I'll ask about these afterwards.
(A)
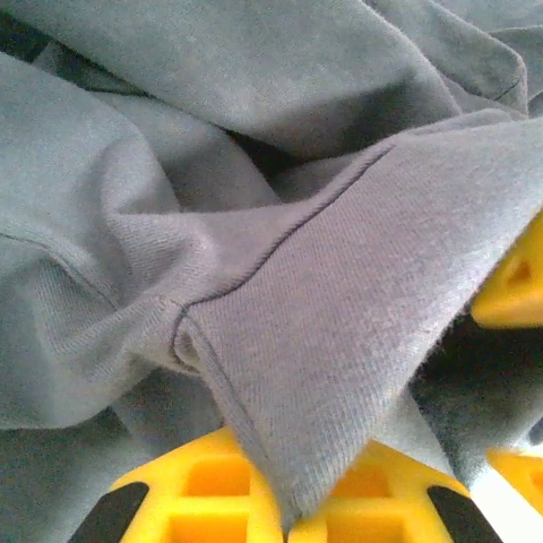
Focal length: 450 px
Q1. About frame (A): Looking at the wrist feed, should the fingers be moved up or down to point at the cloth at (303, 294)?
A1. up

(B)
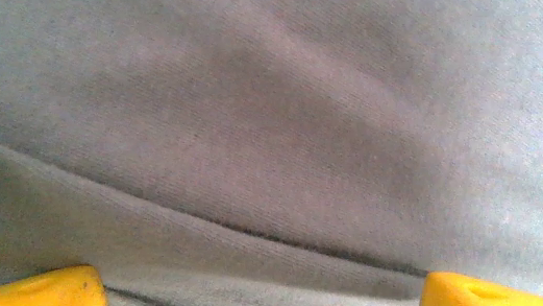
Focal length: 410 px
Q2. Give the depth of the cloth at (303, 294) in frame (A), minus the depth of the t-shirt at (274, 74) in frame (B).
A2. -29 mm

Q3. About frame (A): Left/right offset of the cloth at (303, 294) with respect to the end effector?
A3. 2 mm to the right

